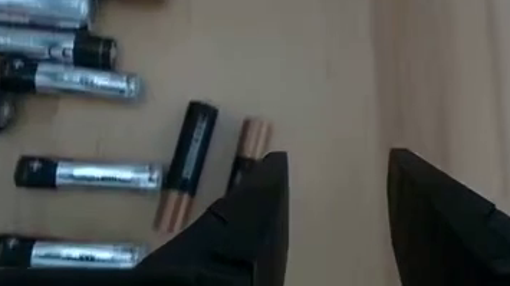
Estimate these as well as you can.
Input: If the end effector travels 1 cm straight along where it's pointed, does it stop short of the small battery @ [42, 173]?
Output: yes
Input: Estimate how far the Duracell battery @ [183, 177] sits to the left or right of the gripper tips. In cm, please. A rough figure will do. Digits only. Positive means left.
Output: 4
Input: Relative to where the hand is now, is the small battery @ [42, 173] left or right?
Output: left
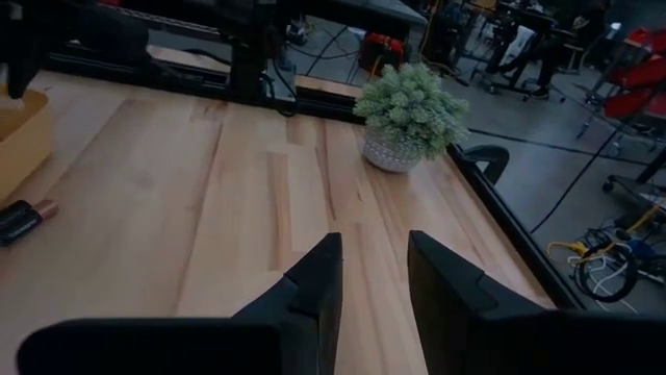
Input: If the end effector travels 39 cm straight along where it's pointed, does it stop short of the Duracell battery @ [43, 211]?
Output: no
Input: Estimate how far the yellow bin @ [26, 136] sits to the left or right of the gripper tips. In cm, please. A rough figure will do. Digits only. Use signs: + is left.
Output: 29
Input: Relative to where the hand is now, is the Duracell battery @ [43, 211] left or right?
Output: left
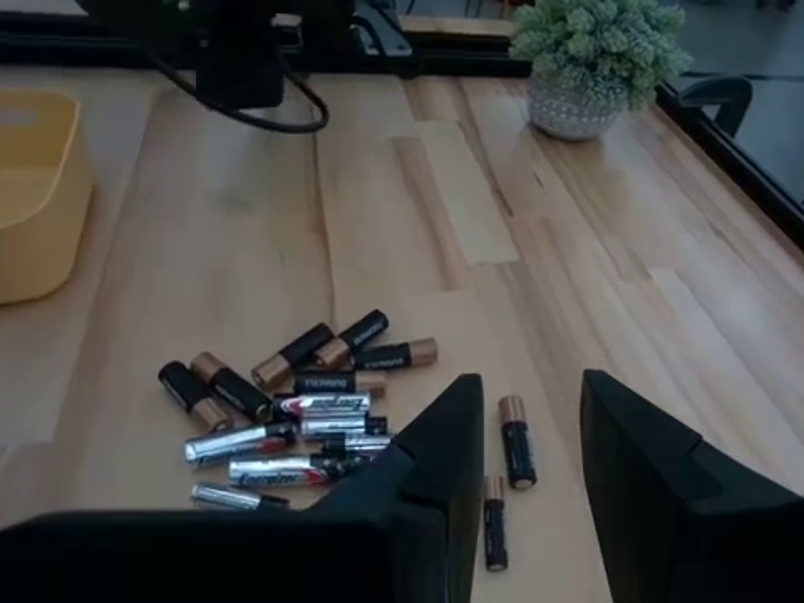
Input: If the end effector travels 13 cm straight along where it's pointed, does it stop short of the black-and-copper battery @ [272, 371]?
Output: yes
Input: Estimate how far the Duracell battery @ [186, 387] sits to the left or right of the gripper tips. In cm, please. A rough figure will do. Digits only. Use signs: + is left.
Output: 15
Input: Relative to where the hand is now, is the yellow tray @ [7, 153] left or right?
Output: left
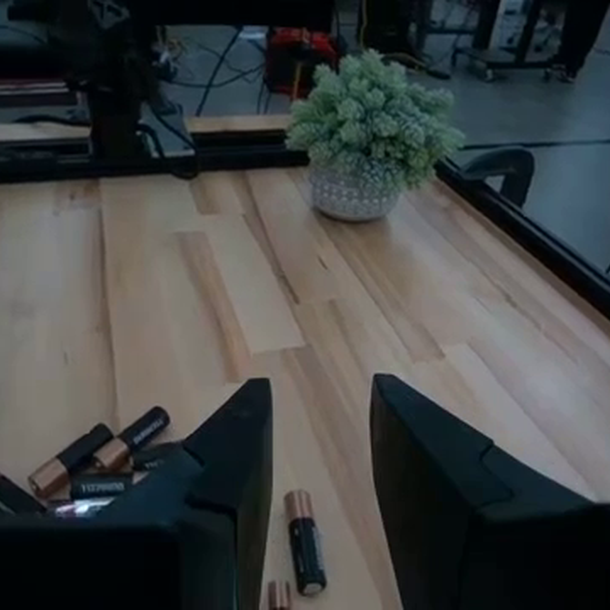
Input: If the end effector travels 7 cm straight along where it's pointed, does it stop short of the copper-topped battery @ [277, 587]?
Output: yes
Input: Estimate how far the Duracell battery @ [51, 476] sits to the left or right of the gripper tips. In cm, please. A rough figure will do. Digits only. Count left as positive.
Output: 12
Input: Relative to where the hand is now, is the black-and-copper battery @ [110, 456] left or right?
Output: left
